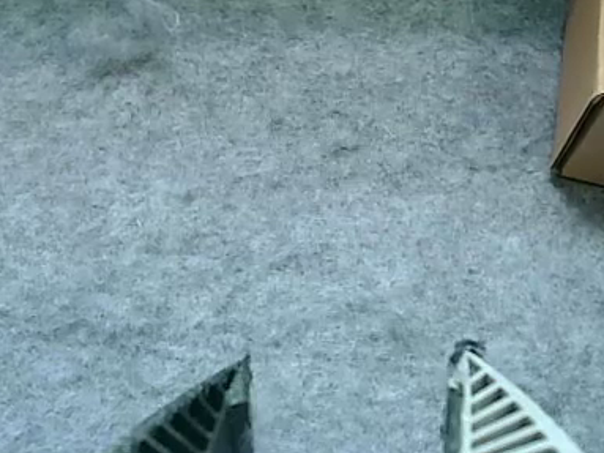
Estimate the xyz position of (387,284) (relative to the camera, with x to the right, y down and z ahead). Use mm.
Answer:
(28, 19, 236)

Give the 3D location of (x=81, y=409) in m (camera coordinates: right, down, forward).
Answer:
(-0.066, 0.055, 0.209)

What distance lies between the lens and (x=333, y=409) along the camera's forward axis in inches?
8.38

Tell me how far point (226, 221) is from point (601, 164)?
0.13 m

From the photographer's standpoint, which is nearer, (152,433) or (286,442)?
(152,433)

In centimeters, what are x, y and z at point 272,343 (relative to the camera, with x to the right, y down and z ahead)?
(-0.9, 3.7, 22.3)

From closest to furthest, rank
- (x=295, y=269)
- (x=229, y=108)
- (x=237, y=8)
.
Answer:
(x=295, y=269) < (x=229, y=108) < (x=237, y=8)

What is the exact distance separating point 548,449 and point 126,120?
211 millimetres

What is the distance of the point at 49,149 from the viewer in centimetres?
25.9

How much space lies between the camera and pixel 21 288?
9.03 inches

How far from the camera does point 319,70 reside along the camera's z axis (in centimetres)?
28.5

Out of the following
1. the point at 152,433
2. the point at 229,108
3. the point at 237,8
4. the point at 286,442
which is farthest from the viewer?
the point at 237,8

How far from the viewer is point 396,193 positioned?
0.839 feet

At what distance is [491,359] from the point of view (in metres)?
0.22

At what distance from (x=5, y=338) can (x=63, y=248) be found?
1.39 inches

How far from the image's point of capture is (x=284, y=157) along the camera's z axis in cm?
26.2

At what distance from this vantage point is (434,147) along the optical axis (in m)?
0.27

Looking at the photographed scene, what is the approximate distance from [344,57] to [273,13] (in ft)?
0.12

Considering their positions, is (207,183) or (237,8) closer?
(207,183)

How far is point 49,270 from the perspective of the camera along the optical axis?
9.18 inches

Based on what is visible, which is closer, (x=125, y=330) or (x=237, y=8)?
(x=125, y=330)

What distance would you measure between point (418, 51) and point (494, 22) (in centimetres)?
3.7

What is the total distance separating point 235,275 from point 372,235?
49mm
